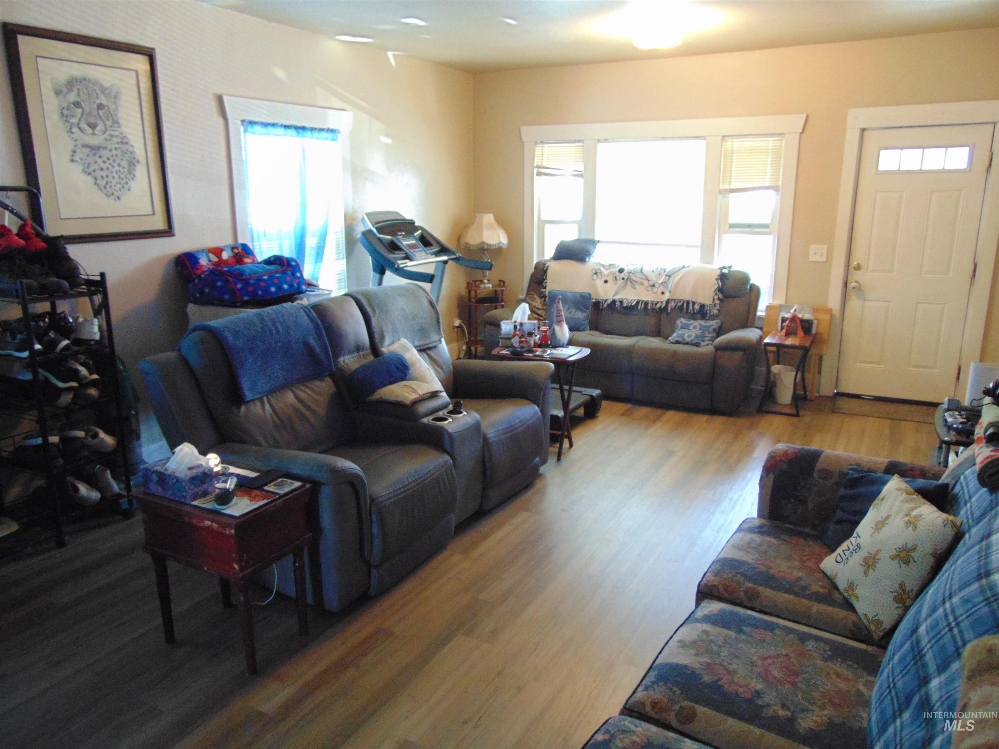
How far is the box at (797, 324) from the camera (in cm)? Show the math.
Endpoints: (780, 329), (815, 329)
Actual size ≈ 27.7 cm
Size in the image = 815 - 780 = 35 px
Focal length ≈ 720 px
Depth = focal length × actual size / size in the image = 720 × 27.7 / 35 = 569.8 cm
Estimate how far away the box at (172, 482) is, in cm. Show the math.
Endpoints: (140, 475), (213, 486)
Actual size ≈ 24.5 cm
Size in the image = √((213 - 140)² + (486 - 475)²) = 74 px
Depth = focal length × actual size / size in the image = 720 × 24.5 / 74 = 238.4 cm
